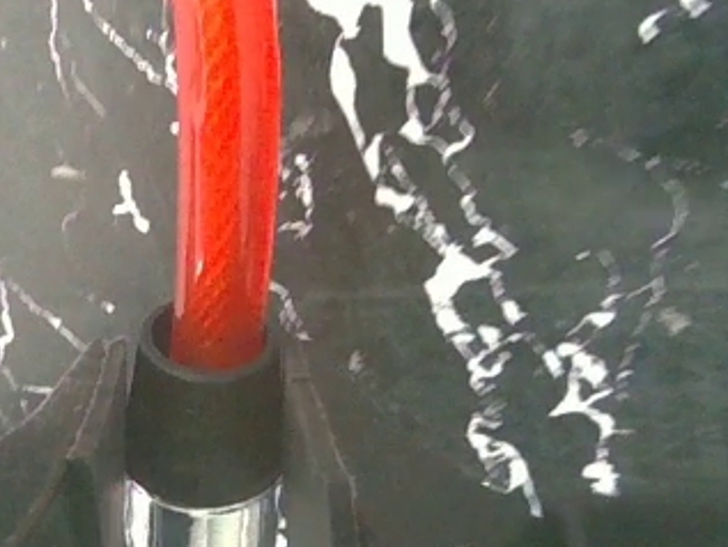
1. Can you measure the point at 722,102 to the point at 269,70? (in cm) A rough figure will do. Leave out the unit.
10
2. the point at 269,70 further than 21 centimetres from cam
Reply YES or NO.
NO
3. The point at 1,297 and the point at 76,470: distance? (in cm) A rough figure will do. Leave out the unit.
20
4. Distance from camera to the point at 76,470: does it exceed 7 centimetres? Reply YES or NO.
YES
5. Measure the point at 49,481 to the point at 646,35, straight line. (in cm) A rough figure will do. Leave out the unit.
13
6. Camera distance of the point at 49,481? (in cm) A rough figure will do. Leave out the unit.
9
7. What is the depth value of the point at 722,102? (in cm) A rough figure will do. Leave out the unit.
18
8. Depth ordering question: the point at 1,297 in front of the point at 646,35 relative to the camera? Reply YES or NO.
NO
